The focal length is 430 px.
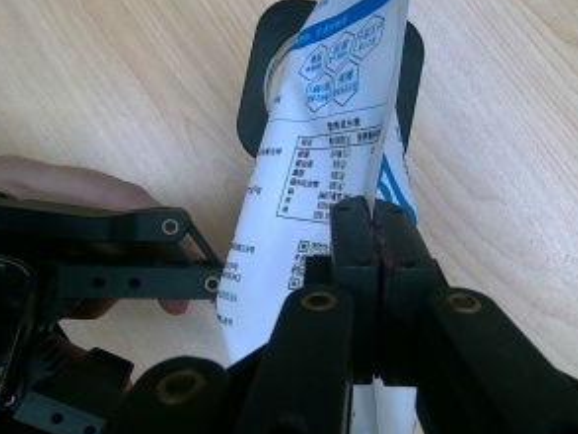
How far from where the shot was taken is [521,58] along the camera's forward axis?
249 millimetres

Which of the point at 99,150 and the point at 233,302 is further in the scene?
the point at 99,150

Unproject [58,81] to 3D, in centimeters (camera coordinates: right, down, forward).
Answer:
(-14.5, -8.5, 28.5)

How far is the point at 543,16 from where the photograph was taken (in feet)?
0.813

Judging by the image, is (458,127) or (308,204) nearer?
(308,204)

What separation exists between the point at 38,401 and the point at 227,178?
160mm

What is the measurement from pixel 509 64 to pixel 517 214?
0.302 ft

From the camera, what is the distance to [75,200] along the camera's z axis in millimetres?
181

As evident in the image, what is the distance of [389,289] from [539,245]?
0.699 feet

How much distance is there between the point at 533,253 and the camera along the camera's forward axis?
245 millimetres

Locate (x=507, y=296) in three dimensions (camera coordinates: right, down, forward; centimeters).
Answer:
(13.2, 4.8, 24.6)

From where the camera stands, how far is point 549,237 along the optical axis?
0.800 ft

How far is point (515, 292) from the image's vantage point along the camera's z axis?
0.805ft

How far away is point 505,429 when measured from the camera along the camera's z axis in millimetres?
47

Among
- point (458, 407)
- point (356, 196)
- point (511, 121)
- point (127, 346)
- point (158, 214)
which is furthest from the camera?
point (127, 346)

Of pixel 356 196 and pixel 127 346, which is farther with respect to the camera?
pixel 127 346

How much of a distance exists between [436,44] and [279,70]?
4.96 inches

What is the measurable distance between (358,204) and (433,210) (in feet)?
0.525

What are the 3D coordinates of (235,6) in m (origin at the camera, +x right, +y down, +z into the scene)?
(-0.032, -0.132, 0.273)

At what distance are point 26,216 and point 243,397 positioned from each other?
10.3cm

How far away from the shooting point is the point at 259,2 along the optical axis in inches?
10.66

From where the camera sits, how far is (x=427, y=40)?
0.256 meters

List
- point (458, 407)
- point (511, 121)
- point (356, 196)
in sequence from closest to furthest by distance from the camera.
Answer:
1. point (458, 407)
2. point (356, 196)
3. point (511, 121)
